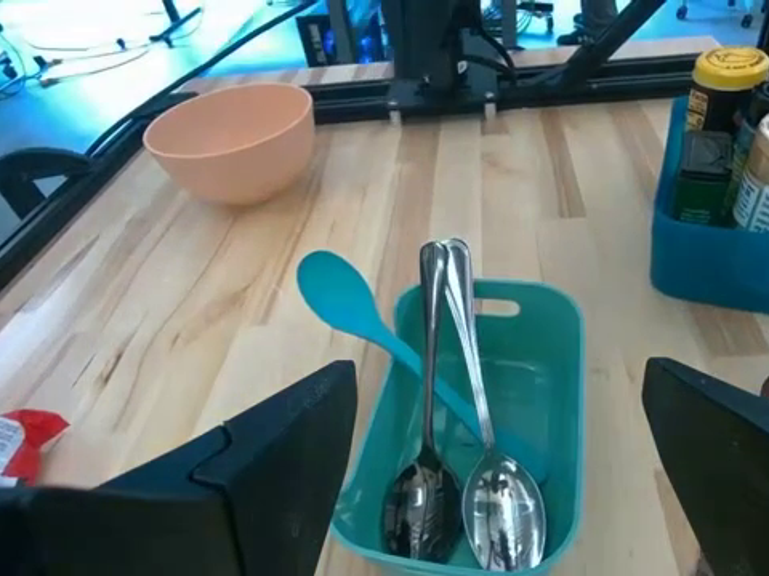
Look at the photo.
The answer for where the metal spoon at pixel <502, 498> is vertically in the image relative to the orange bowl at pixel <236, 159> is down.
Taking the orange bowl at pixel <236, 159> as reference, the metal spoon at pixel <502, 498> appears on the right side in the photo.
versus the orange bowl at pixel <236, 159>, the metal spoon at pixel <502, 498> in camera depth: closer
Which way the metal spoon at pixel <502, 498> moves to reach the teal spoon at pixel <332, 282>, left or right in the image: left.
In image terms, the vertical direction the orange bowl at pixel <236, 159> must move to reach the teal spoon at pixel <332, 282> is down.
